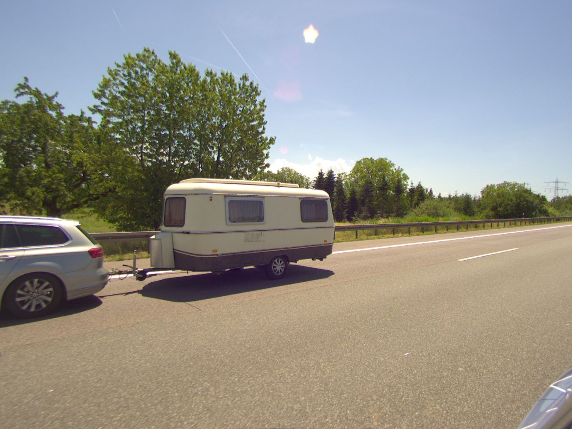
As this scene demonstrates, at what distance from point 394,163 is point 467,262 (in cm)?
6170

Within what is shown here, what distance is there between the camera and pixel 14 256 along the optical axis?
479 cm

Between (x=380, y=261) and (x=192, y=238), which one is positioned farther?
(x=380, y=261)

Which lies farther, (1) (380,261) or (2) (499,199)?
(2) (499,199)

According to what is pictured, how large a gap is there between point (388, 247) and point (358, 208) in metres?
47.4

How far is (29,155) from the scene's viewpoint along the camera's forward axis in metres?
16.9

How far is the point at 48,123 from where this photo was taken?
670 inches

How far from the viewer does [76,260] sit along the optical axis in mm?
5284

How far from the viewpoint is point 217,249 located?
23.1ft

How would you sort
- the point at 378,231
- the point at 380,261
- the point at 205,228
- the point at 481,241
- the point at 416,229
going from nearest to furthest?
the point at 205,228
the point at 380,261
the point at 481,241
the point at 378,231
the point at 416,229

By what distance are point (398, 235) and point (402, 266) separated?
12.3 m

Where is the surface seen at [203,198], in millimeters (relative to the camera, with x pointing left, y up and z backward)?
(1708, 313, -7334)

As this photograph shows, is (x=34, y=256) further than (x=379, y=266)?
No

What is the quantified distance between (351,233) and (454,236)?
594 cm

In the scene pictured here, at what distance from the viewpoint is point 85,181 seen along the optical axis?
19.1m

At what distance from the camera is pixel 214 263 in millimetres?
7106

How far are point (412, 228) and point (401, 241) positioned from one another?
10.7m

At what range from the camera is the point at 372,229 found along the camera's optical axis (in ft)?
80.2

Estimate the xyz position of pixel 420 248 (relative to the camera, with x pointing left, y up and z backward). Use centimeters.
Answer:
(-544, -132, -1451)

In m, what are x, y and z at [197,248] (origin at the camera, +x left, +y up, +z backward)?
(1.83, -0.68, -7.30)

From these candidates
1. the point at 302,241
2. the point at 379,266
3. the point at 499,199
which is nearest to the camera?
the point at 302,241

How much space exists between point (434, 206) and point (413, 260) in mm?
27848

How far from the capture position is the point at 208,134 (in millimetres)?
16656
